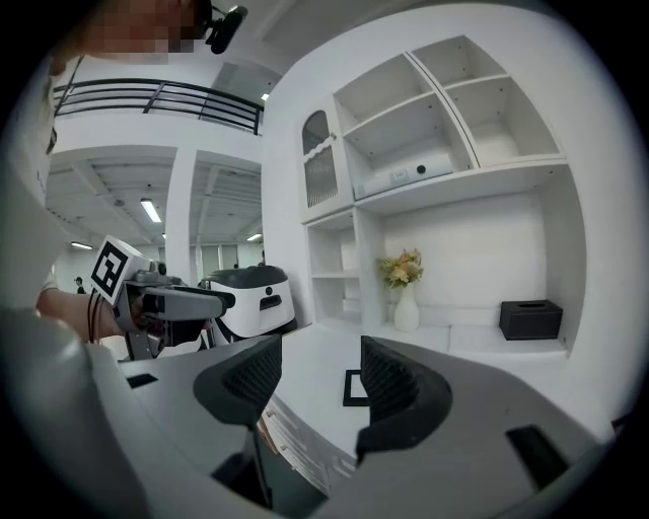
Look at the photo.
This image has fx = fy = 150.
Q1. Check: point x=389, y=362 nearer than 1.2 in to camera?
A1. No

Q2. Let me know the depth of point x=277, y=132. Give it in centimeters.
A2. 137.2

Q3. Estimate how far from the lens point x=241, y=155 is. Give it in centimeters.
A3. 148.4

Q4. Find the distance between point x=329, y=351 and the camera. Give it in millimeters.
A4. 488

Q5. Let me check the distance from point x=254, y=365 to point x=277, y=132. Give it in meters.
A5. 2.024

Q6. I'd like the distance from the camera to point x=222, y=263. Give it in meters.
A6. 5.484

